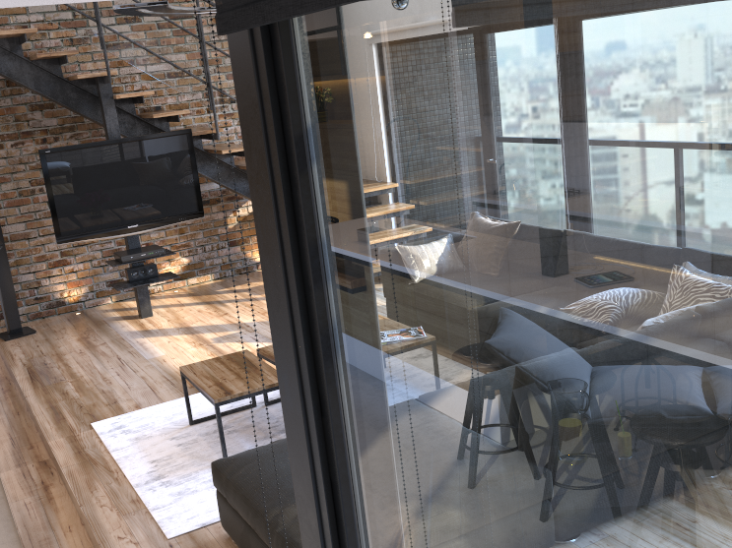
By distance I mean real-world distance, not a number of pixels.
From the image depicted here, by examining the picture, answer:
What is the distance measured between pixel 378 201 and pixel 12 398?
5.59m

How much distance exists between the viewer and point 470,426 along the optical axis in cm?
106

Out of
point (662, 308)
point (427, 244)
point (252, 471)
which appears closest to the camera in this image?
point (662, 308)

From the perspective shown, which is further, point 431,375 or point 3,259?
point 3,259

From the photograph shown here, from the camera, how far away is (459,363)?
1.05 metres

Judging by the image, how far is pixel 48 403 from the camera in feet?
18.3

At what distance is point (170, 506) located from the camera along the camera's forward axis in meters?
4.01

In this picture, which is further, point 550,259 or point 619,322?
point 550,259

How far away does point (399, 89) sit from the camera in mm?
1040

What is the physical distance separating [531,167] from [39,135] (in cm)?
739

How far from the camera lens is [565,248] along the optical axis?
83 centimetres

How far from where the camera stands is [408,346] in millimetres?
1160

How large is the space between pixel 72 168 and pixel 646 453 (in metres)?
6.58

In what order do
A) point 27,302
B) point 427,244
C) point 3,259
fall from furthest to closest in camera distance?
1. point 27,302
2. point 3,259
3. point 427,244

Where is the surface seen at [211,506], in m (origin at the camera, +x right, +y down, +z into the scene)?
(-0.70, 1.05, 3.97)

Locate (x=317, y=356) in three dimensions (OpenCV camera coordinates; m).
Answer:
(-0.08, 0.13, 1.40)

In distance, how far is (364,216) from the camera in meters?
1.19

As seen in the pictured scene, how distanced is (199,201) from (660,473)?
267 inches

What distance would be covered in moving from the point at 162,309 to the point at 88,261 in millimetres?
884

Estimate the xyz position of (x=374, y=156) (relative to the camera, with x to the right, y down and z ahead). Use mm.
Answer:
(12, -152, 1131)

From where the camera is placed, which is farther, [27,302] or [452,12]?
[27,302]

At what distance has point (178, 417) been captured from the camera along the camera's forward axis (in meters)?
5.07

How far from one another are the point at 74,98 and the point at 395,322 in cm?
665
